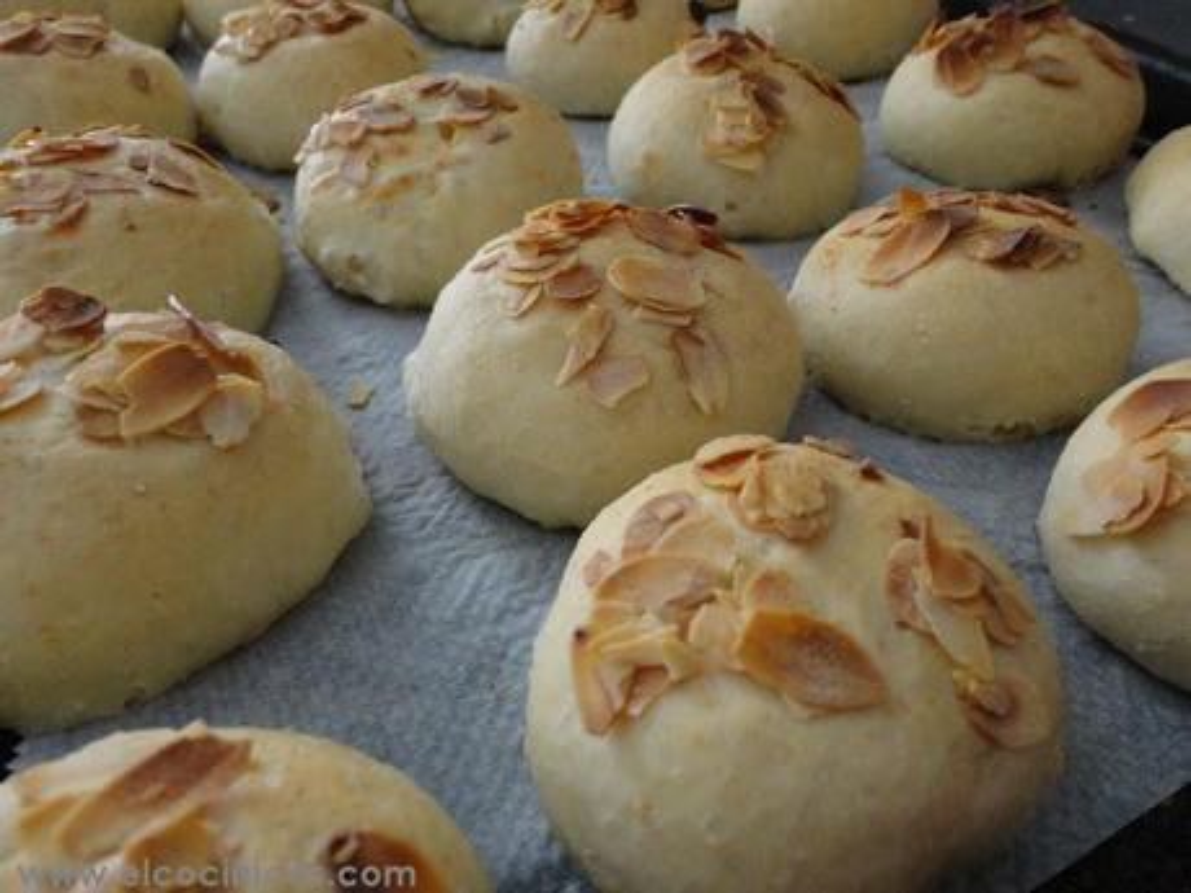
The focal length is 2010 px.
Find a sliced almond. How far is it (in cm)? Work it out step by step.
Location: (809, 661)
Edges: (741, 632), (886, 694)
Apparent size = √((886 - 741)² + (694 - 632)²) = 158 px
True size ≈ 1.9 cm
Depth = focal length · true size / apparent size = 2010 · 1.9 / 158 = 24.2 cm
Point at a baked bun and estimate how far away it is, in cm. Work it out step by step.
Location: (596, 355)
Edges: (410, 412), (778, 298)
Apparent size = √((778 - 410)² + (412 - 298)²) = 385 px
True size ≈ 5.8 cm
Depth = focal length · true size / apparent size = 2010 · 5.8 / 385 = 30.3 cm
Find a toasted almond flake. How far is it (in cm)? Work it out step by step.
Location: (151, 793)
Edges: (60, 845), (244, 741)
Apparent size = √((244 - 60)² + (845 - 741)²) = 211 px
True size ≈ 2.3 cm
Depth = focal length · true size / apparent size = 2010 · 2.3 / 211 = 21.9 cm
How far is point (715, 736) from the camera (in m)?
0.236
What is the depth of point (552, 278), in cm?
30.4
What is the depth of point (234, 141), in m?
0.408
